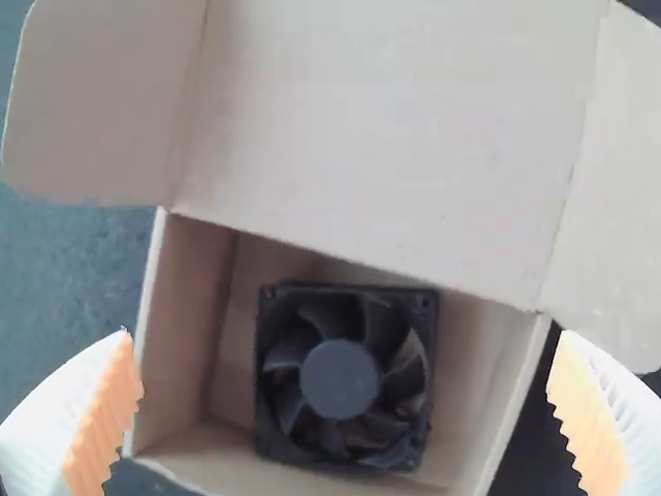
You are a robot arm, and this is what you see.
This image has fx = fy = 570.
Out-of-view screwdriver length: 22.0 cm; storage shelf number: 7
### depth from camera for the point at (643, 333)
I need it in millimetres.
194 millimetres

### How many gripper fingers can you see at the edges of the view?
There are two gripper fingers, one on each side.

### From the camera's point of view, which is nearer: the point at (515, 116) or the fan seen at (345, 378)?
The point at (515, 116)

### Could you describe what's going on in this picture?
A black square cooling fan is sitting inside an open, plain cardboard box, seen from above. The box rests on a dark surface, and pale ridged gripper fingers show at the left and right edges.

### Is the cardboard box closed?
No, the box is open.

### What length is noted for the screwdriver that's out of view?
The screwdriver's length is noted as 22.0 cm.

